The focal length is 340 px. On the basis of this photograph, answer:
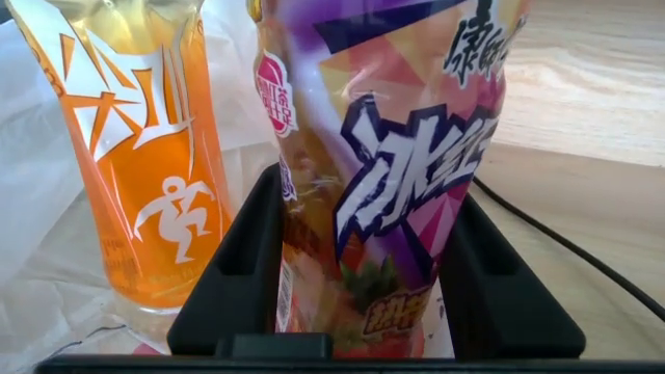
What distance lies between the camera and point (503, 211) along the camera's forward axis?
0.852 ft

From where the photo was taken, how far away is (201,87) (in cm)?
12.7

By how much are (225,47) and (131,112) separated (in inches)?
3.02

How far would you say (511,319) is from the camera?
0.07 metres

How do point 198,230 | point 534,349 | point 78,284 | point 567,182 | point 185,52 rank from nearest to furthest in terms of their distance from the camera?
point 534,349 → point 185,52 → point 198,230 → point 78,284 → point 567,182

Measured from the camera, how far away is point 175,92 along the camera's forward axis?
112 millimetres

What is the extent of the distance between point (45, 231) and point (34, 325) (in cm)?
5.1

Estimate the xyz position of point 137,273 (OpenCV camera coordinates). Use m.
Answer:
(-0.079, 0.036, 0.139)

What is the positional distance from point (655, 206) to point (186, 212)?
13.63 inches

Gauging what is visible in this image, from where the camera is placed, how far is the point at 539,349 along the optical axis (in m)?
0.07

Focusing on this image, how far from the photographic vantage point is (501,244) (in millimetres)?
86

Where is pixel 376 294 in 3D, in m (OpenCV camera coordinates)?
(0.012, 0.028, 0.088)

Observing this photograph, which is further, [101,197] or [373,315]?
[101,197]

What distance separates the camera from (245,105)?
0.603ft

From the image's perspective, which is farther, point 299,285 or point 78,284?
point 78,284

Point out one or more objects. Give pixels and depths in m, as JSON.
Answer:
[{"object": "tea bottle", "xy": [405, 177], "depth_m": 0.069}, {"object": "orange bottle", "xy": [145, 177], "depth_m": 0.120}]

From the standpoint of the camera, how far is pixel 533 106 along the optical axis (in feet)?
1.10

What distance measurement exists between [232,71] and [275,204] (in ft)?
0.33
